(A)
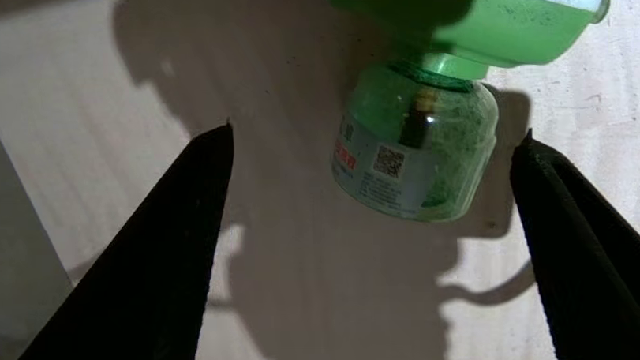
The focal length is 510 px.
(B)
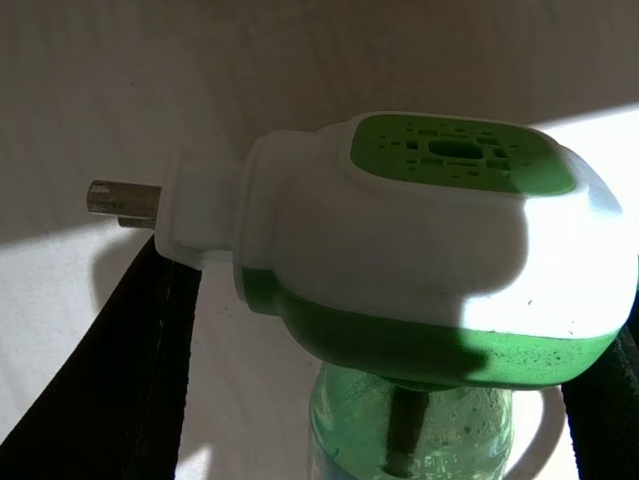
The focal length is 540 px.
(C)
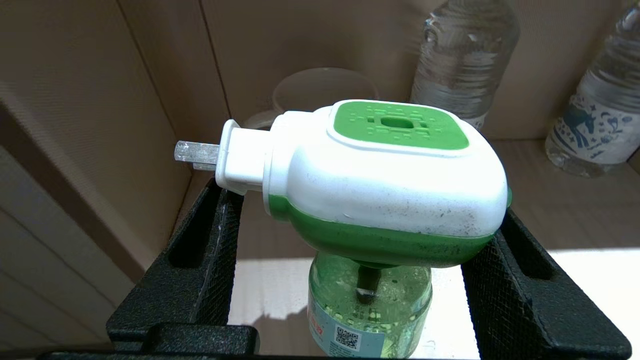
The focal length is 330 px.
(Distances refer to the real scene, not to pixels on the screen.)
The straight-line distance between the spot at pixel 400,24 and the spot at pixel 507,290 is 26.6 centimeters.
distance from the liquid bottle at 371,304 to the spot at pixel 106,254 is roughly 22.2 centimeters
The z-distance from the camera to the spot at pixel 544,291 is 6.3 centimeters.
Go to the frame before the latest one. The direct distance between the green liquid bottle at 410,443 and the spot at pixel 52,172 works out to 14.1 centimeters.
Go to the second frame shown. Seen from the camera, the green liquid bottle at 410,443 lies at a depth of 11.1 centimeters.
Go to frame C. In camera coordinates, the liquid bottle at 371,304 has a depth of 9.4 centimeters.
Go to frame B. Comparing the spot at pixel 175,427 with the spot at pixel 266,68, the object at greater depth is the spot at pixel 266,68.
